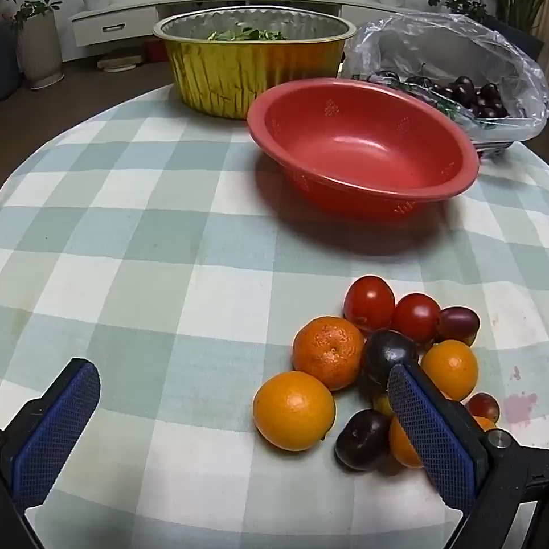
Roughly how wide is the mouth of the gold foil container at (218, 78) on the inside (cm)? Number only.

22.4

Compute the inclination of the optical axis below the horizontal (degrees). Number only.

52

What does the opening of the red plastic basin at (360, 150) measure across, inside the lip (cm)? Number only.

17.8

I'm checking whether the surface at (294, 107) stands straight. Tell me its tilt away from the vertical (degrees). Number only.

21

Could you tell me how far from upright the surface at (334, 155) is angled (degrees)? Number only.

87

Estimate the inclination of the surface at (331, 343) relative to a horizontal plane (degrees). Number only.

12

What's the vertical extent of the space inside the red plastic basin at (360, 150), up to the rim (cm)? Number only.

5.6

